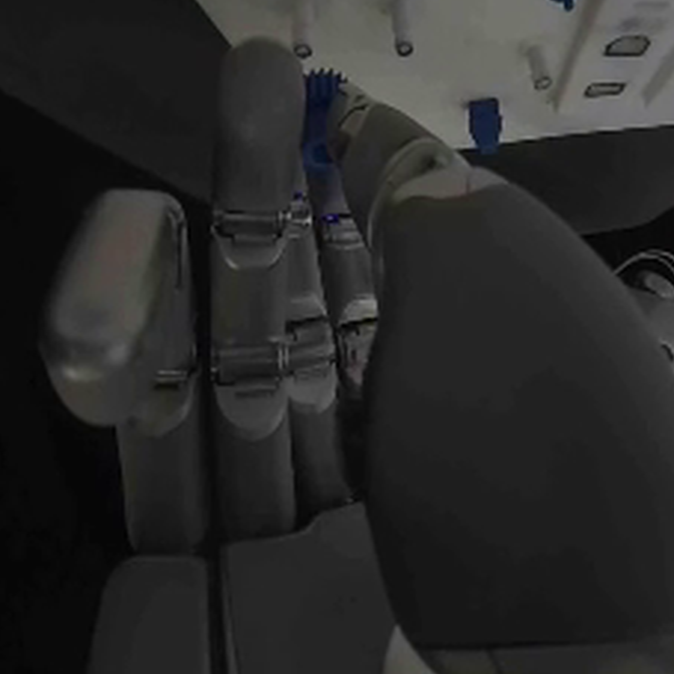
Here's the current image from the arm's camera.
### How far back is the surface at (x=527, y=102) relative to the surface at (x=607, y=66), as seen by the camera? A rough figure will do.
2in

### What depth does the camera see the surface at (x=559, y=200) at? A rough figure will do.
16in

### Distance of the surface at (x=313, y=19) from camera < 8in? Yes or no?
yes

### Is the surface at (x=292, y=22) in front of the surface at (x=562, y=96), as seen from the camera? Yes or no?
yes

